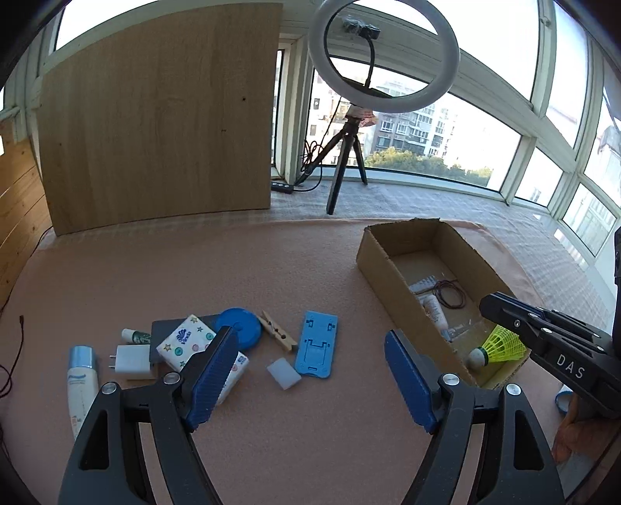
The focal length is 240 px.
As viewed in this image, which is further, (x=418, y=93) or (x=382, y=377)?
(x=418, y=93)

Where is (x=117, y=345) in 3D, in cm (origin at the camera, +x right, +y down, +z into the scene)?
(-23.9, 9.8, 20.7)

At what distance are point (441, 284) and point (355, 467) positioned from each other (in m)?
0.288

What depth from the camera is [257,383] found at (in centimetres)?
21.5

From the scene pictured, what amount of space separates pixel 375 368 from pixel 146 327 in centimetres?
27.6

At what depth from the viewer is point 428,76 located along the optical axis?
0.398 m

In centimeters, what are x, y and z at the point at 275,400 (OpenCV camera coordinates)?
(-3.6, 13.2, 20.4)

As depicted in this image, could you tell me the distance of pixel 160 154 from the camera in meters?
0.330

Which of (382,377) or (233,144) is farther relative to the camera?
(233,144)

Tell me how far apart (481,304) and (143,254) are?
450mm

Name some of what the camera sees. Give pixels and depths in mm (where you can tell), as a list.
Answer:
- blue tape roll (562, 402)
- tripod (339, 171): 434 mm
- small green tube (134, 336): 208 mm
- blue round lid (238, 326)
- blue phone stand (316, 343): 251 mm
- white charger (132, 361): 181 mm

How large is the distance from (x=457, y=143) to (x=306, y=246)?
642 mm

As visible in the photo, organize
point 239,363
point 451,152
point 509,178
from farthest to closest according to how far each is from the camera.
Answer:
point 509,178
point 451,152
point 239,363

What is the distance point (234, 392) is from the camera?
0.204 meters

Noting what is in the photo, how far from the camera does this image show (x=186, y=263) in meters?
0.319

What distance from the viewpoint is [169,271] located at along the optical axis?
0.996 feet

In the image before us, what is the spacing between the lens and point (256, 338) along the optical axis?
242 mm

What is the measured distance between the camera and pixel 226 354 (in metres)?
0.093
